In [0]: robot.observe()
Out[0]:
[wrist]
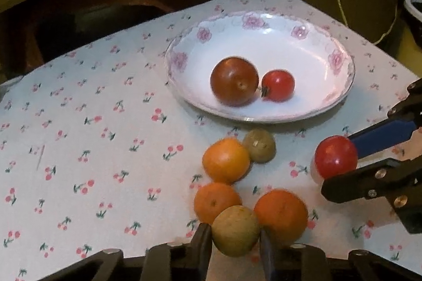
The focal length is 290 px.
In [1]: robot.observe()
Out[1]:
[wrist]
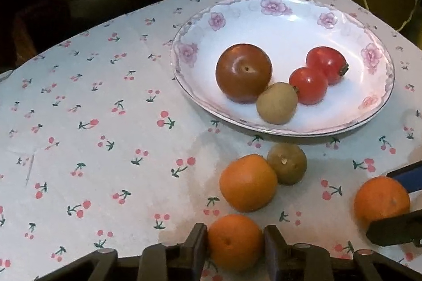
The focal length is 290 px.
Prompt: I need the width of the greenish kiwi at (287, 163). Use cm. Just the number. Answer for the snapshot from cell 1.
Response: 2.3

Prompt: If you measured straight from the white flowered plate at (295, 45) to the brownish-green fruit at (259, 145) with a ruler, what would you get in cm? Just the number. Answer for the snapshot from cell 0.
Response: 16.3

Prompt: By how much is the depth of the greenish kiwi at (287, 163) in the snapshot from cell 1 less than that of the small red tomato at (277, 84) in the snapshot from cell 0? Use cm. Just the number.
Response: 7.1

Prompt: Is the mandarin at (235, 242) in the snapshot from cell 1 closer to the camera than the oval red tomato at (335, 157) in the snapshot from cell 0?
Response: Yes.

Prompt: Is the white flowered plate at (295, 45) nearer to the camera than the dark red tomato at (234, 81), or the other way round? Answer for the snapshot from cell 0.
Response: dark red tomato

